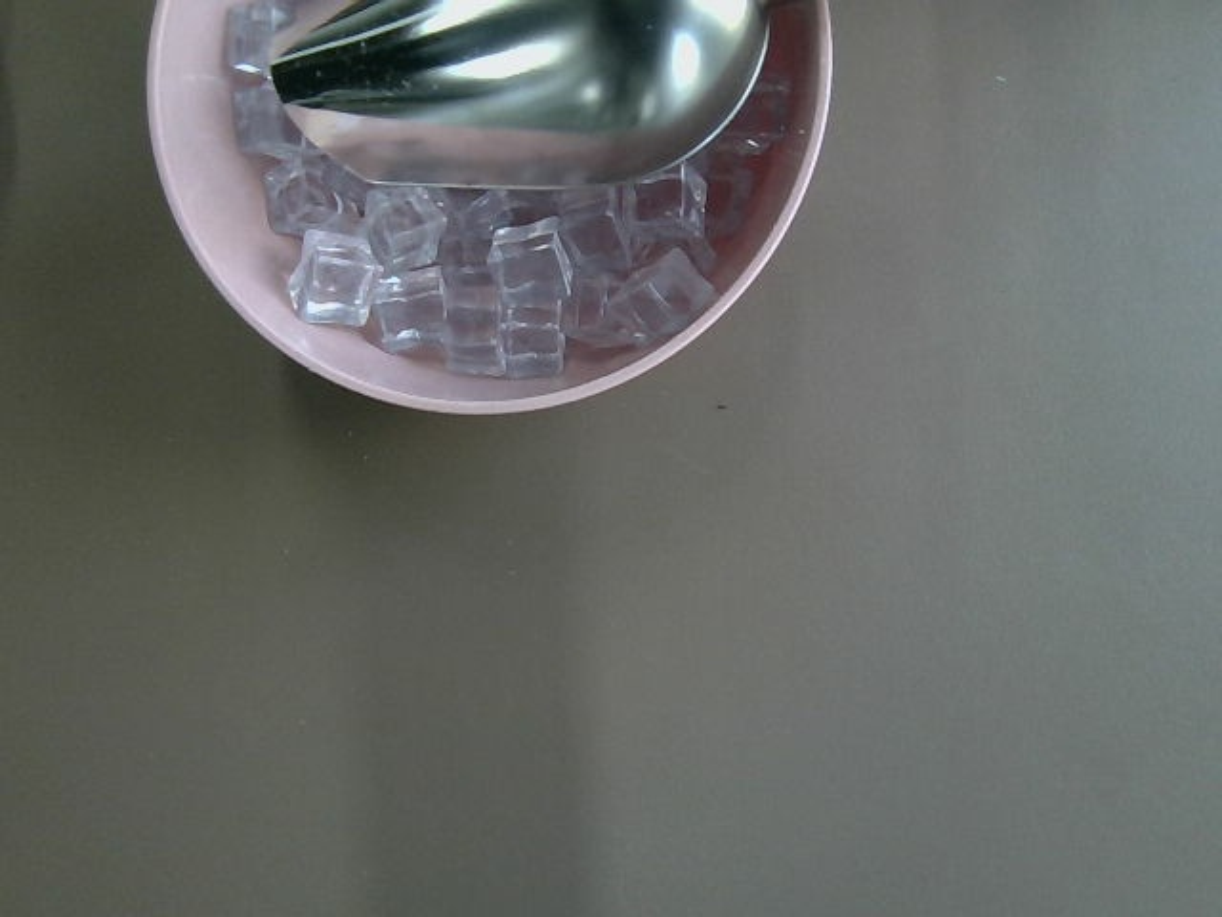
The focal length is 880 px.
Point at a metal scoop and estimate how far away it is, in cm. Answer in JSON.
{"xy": [516, 94], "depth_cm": 25.7}
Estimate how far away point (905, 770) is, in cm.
34.2
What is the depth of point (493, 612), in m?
0.35
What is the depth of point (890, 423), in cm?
34.4
